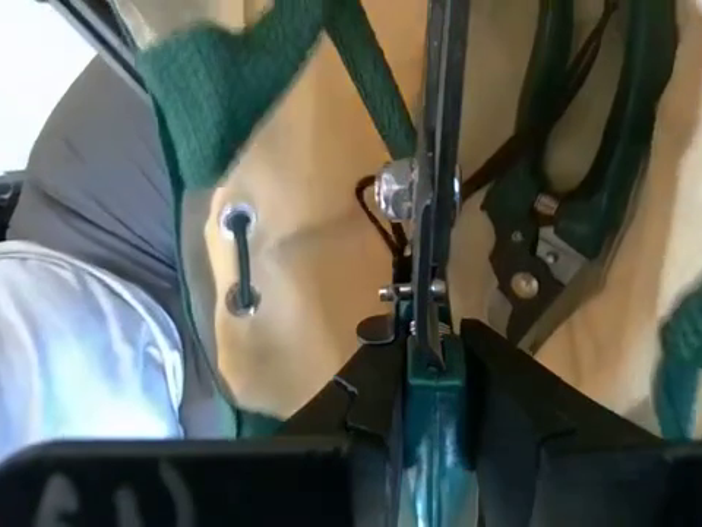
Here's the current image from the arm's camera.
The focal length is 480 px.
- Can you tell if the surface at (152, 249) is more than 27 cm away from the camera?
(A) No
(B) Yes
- (B) Yes
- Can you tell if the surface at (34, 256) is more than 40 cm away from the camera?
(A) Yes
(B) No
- (A) Yes
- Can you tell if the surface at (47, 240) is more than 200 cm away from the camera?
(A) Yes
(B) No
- (B) No
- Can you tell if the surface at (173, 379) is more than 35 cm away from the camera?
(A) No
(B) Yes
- (B) Yes
